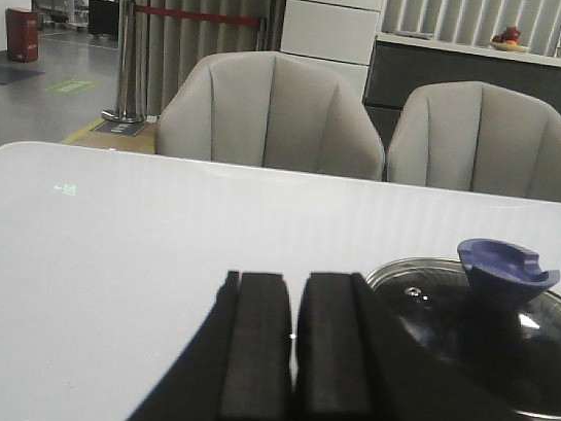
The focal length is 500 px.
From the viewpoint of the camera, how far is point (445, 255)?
2.126 feet

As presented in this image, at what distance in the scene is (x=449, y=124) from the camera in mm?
1170

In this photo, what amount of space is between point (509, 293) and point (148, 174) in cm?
58.6

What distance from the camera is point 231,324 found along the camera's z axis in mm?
94

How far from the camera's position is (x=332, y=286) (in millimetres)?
110

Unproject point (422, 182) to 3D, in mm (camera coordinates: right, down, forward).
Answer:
(327, -64, 1154)

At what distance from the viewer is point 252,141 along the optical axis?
3.770 ft

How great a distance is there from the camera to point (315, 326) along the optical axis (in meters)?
0.098

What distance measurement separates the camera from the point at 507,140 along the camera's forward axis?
1.173m

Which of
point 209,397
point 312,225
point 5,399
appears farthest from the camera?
point 312,225

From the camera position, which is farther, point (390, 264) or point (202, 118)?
point (202, 118)

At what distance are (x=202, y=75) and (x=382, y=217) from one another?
22.04 inches

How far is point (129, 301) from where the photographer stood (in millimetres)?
462

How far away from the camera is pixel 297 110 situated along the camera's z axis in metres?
1.139

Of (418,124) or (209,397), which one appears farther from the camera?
(418,124)

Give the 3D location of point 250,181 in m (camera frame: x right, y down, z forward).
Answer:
(-0.048, -0.046, 0.808)

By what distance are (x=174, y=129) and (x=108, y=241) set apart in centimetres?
50.1

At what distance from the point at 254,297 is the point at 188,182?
67.6 cm

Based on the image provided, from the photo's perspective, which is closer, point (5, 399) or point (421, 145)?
point (5, 399)

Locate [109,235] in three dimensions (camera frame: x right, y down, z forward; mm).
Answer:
(-191, 27, 574)

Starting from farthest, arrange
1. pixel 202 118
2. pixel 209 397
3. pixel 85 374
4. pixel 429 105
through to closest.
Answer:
1. pixel 429 105
2. pixel 202 118
3. pixel 85 374
4. pixel 209 397

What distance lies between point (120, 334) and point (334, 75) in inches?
34.68

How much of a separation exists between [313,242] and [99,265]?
251 millimetres
